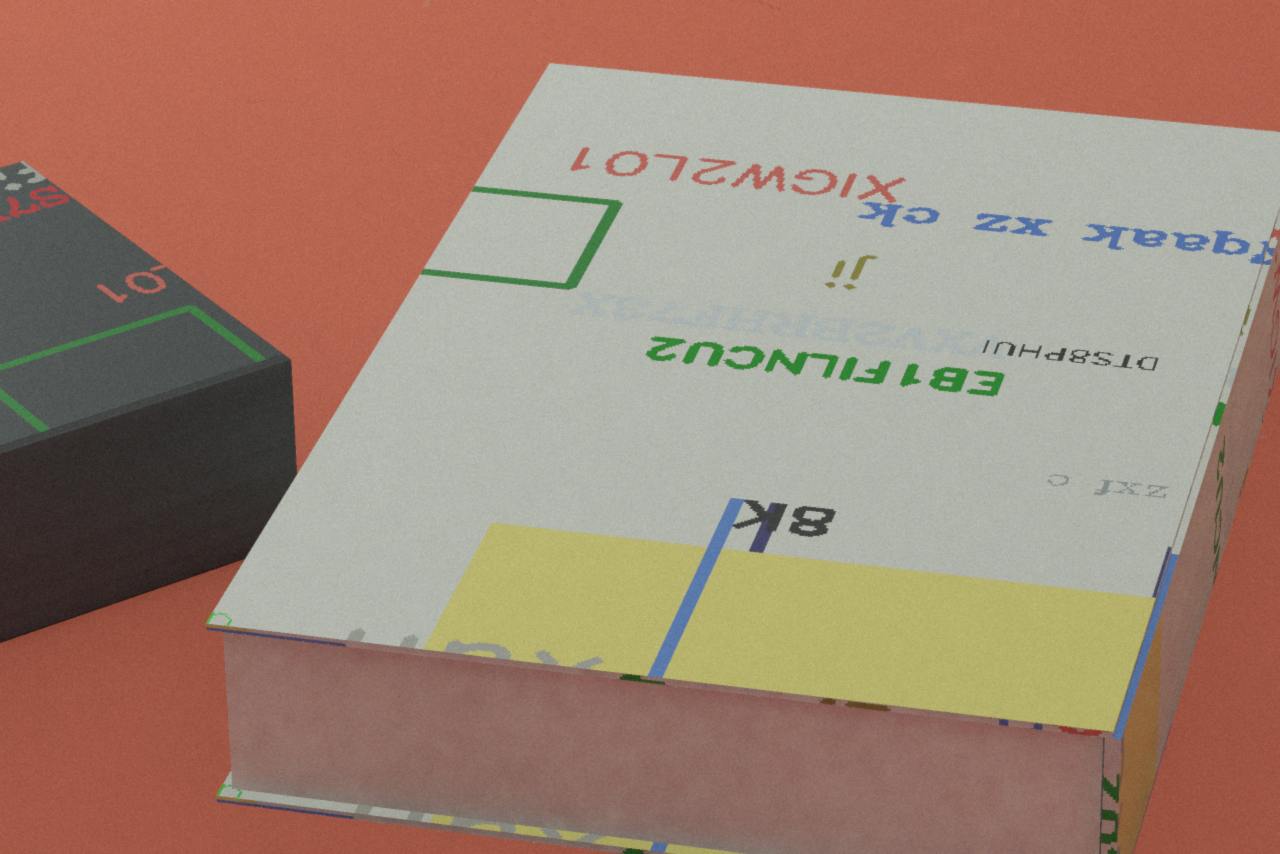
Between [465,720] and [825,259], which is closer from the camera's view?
[465,720]

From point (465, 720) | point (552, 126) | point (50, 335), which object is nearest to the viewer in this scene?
point (465, 720)

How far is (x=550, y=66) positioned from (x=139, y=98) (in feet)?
0.288

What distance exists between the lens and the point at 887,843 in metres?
0.670

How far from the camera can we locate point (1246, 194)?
2.556 feet

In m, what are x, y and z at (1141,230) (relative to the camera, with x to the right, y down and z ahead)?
(0.072, -0.028, 0.769)

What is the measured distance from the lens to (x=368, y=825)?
684mm

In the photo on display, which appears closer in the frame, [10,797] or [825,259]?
[10,797]

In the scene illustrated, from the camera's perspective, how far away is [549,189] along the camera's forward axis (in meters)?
0.783

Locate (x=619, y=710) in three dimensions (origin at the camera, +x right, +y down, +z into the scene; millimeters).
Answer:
(-3, 36, 670)

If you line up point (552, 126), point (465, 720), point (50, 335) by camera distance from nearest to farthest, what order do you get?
1. point (465, 720)
2. point (50, 335)
3. point (552, 126)

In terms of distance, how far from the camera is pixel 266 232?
2.730 feet

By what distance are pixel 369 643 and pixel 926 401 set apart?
0.096 meters

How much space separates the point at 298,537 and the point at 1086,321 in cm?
12.2

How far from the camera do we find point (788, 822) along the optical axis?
0.672 m

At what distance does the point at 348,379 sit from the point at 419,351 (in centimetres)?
5.2

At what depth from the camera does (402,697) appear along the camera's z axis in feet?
2.221

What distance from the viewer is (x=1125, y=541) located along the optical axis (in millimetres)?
692

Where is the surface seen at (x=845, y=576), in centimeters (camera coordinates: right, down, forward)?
(2.6, 1.9, 68.5)

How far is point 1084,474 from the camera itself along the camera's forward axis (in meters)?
0.707

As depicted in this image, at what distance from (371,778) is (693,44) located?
23.8 cm

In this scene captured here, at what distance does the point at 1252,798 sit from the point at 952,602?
0.048 metres
